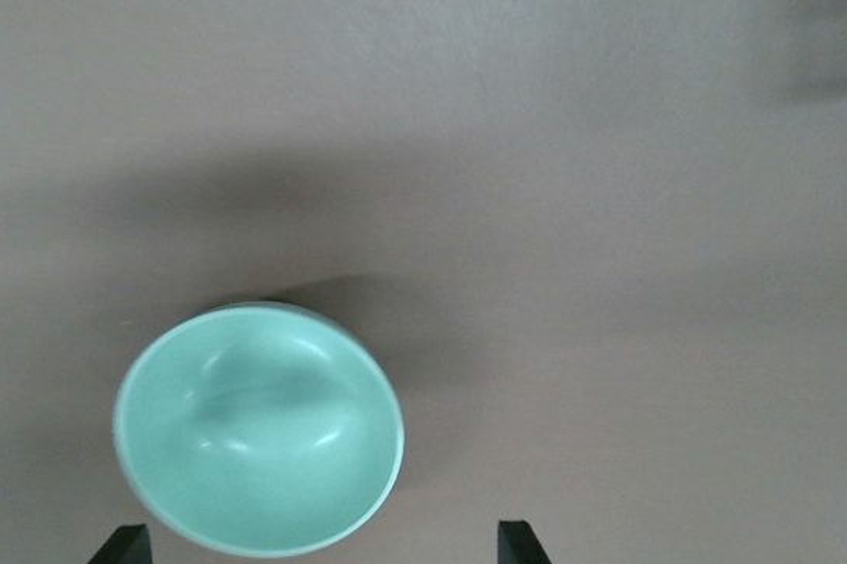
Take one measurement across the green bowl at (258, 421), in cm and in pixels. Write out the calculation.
Real size: about 13.0 cm
Edge pixels: (185, 321), (333, 542)
Size in pixels = sqrt((333 - 185)^2 + (542 - 321)^2) = 266 px
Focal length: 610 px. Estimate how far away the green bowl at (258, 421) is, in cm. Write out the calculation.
Depth = focal length * real size / size in pixels = 610 * 13.0 / 266 = 29.8 cm
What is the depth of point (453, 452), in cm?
34.1
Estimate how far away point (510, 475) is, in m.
0.346
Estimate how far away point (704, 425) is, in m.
0.334
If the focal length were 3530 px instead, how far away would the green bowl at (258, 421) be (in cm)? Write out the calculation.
Depth = focal length * real size / size in pixels = 3530 * 13.0 / 266 = 172.5 cm
